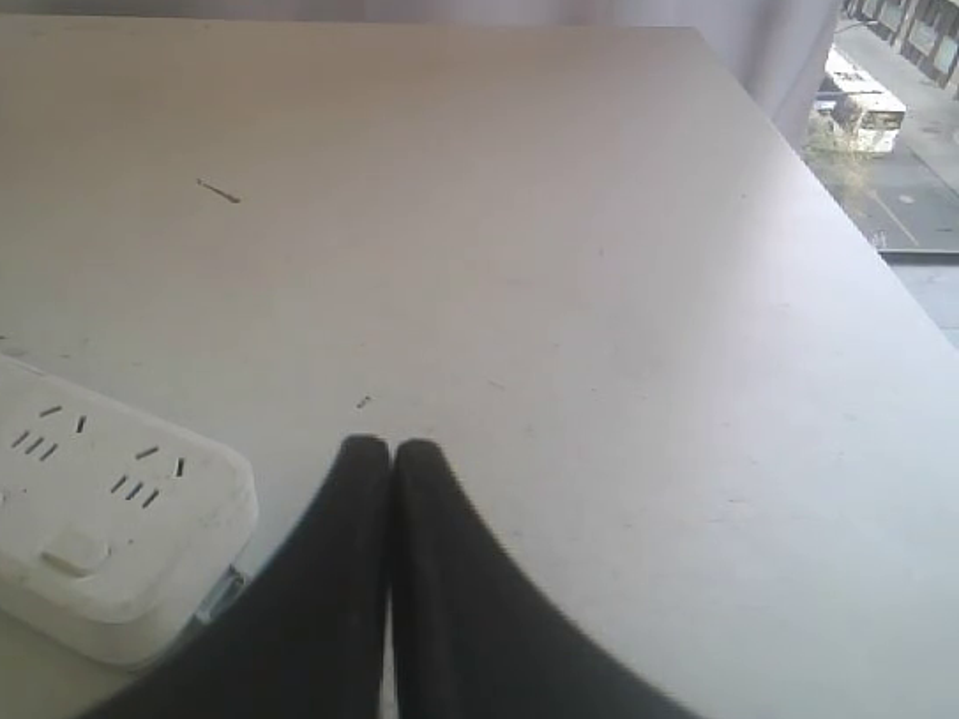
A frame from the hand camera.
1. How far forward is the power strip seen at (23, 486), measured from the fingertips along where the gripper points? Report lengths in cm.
The power strip seen at (23, 486): 10.2 centimeters.
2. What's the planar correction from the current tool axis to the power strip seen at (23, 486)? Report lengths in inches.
The gripper should go 3.8 inches to the left and 2.6 inches down.
